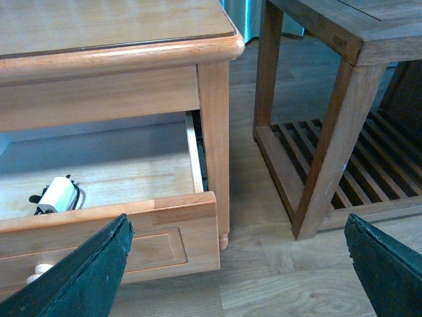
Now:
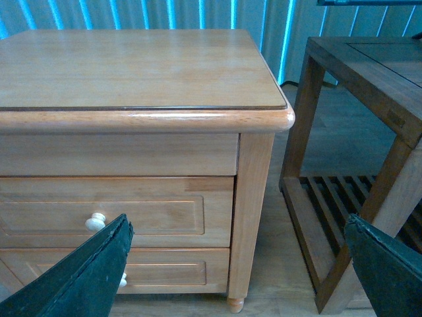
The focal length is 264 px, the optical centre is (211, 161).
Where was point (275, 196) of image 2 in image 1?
[250, 146]
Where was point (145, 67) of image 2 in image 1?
[99, 15]
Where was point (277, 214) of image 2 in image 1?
[253, 162]
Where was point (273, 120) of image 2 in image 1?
[224, 46]
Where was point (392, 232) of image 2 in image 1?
[347, 150]
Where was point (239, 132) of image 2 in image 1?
[195, 63]
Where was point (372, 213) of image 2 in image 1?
[329, 134]
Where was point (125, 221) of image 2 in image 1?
on the gripper
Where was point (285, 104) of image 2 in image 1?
[234, 31]
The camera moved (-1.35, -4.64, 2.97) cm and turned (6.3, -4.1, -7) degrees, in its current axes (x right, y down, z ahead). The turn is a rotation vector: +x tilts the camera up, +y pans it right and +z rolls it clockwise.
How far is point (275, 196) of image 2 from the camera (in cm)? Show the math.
Same point in image 1: (250, 146)
Lens distortion: small
Corrected for the turn = (250, 146) rotated by (-6.3, 4.1, 7) degrees = (269, 181)
Parallax in y = 181 - 196 = -15 px
Pixels from centre = 181 - 161 = 20 px
Depth = (focal length · move down - pixels from centre · move ahead) / parallax = (264 · (-4.64) - 20 · 2.97) / (-15) = (-1224.96 - 59.4) / (-15) = -1284.36 / (-15) = 85.6 cm
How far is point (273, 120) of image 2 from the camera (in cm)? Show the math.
Same point in image 1: (224, 46)
Lens distortion: small
Corrected for the turn = (224, 46) rotated by (-6.3, 4.1, 7) degrees = (254, 82)
Parallax in y = 82 - 120 = -38 px
Pixels from centre = 82 - 161 = -79 px
Depth = (focal length · move down - pixels from centre · move ahead) / parallax = (264 · (-4.64) - (-79) · 2.97) / (-38) = (-1224.96 - (-234.63)) / (-38) = -990.33 / (-38) = 26.1 cm
